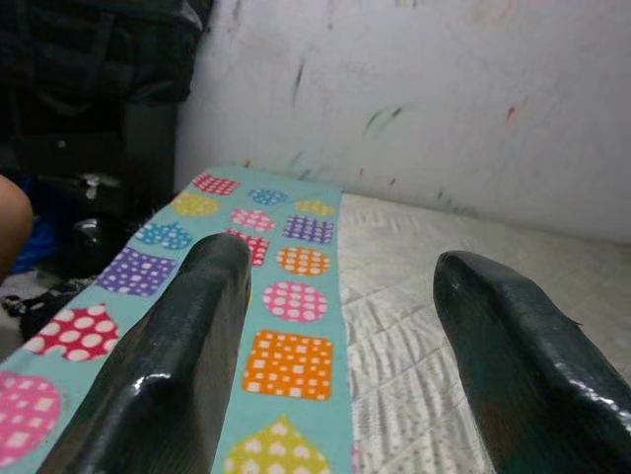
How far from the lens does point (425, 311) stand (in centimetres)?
84.4

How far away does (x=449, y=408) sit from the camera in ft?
2.011

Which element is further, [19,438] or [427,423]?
[427,423]

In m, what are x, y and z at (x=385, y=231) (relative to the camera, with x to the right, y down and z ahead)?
(0.188, -0.014, 1.187)

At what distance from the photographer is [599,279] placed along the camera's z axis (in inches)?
46.32

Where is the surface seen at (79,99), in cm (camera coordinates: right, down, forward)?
(-60.3, -34.1, 99.5)

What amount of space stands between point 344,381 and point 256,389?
0.448 ft

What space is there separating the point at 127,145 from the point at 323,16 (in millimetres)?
718

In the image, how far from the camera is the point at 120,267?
77.1 centimetres

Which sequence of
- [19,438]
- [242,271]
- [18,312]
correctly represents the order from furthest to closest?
1. [18,312]
2. [19,438]
3. [242,271]

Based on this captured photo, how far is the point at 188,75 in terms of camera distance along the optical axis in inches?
43.77

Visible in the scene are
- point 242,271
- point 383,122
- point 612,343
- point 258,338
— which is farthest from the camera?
point 383,122

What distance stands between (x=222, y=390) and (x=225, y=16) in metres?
1.419

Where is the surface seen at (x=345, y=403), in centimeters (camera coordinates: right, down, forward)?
(3.5, 24.3, 58.4)

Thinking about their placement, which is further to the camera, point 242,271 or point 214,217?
point 214,217

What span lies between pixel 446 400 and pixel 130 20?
1.033m

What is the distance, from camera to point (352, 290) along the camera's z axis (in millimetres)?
863

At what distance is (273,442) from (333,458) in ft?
0.255

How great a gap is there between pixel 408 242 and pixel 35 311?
3.382ft

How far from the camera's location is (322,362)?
0.651 m

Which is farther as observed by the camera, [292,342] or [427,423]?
[292,342]

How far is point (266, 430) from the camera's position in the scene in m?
0.521

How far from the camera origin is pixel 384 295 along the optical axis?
870 millimetres
